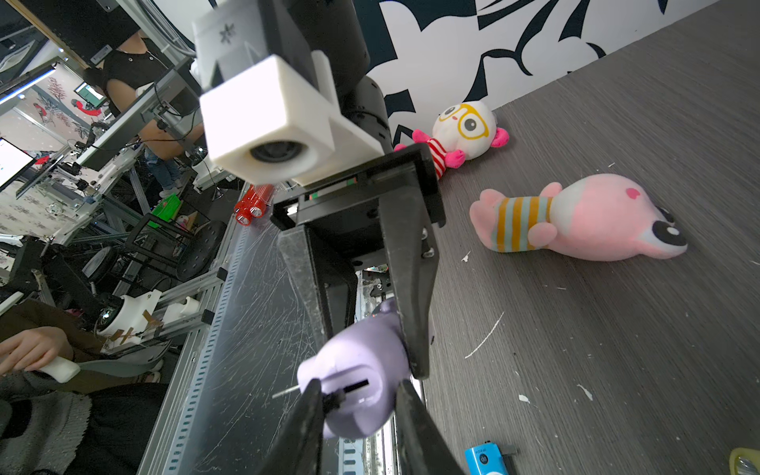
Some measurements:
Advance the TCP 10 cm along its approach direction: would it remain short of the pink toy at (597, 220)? yes
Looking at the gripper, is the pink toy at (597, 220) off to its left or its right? I'd say right.
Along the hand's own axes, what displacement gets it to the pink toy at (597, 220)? Move 25.0 cm right, 2.4 cm down and 20.7 cm forward.
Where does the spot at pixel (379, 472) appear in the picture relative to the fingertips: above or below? The spot at pixel (379, 472) appears below the fingertips in the picture.
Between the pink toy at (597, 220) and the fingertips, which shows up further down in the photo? The fingertips are further down in the photo.
